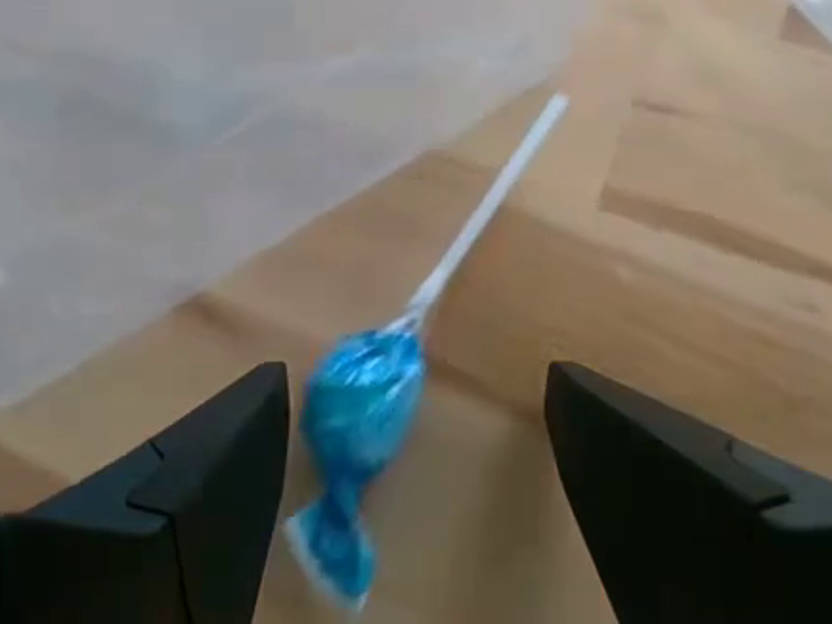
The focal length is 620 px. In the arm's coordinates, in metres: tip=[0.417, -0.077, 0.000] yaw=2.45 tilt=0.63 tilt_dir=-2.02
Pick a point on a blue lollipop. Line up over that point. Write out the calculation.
Blue lollipop: at (360, 412)
Spot straight below the gripper: (429, 386)
Error right in the image ≈ -0.012 m
Error up in the image ≈ -0.005 m
Image right, in the arm's axes = (cos(yaw), sin(yaw)) = (cos(2.45), sin(2.45)) = (-0.770, 0.638)
Image up, in the arm's axes = (-sin(yaw), cos(yaw)) = (-0.638, -0.770)
Move = error right · image right + error up · image up = -0.012 · (-0.770, 0.638) + (-0.005) · (-0.638, -0.770) = (0.012, -0.004) m
Target = tip + move = (0.417, -0.077) + (0.012, -0.004) = (0.429, -0.081) m
Length of the move = √(0.012² + (-0.004)²) = 0.013 m
Lined up before the move (within 0.02 m)? 0.013 < 0.02, so yes
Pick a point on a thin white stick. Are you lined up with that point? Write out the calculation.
Thin white stick: at (488, 203)
Spot straight below the gripper: (429, 386)
Error right in the image ≈ 0.011 m
Error up in the image ≈ 0.037 m
Image right, in the arm's axes = (cos(yaw), sin(yaw)) = (cos(2.45), sin(2.45)) = (-0.770, 0.638)
Image up, in the arm's axes = (-sin(yaw), cos(yaw)) = (-0.638, -0.770)
Move = error right · image right + error up · image up = 0.011 · (-0.770, 0.638) + 0.037 · (-0.638, -0.770) = (-0.032, -0.021) m
Target = tip + move = (0.417, -0.077) + (-0.032, -0.021) = (0.385, -0.098) m
Length of the move = √((-0.032)² + (-0.021)²) = 0.038 m
Lined up (within 0.02 m)? 0.038 ≥ 0.02, so no
